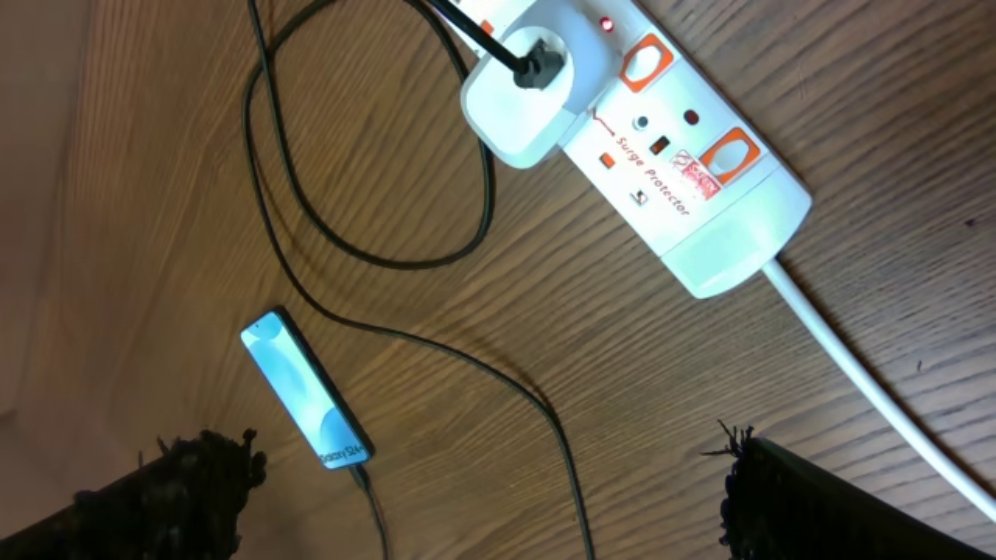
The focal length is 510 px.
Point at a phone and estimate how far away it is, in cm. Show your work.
Location: (304, 391)
Opposite edges: (259, 318), (354, 466)
Size in pixels = √((354 − 259)² + (466 − 318)²) = 176 px
True size ≈ 15.8 cm
Depth = focal length × true size / size in pixels = 510 × 15.8 / 176 = 45.8 cm
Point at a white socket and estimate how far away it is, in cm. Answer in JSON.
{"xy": [693, 179], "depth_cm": 22.1}
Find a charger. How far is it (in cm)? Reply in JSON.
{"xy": [533, 64], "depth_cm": 20.1}
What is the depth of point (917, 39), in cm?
19.0
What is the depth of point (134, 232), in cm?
50.9
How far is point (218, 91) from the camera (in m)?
0.378
